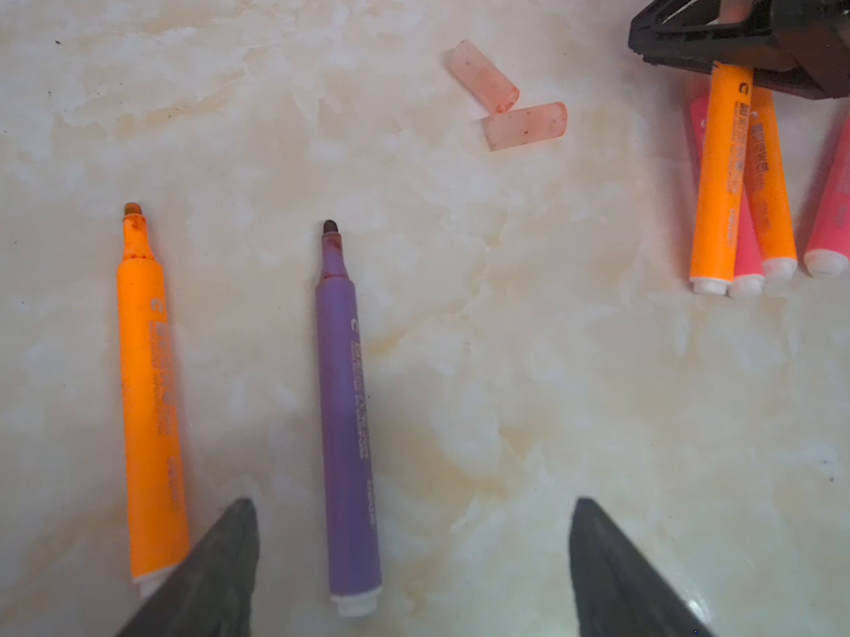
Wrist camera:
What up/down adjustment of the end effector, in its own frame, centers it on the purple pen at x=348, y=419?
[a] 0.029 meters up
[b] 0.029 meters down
b
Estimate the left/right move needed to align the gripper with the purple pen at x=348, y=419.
0.019 meters left
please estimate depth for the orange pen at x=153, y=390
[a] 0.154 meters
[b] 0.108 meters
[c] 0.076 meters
a
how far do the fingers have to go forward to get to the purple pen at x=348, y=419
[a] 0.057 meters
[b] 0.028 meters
a
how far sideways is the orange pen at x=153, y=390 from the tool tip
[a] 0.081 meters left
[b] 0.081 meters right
a
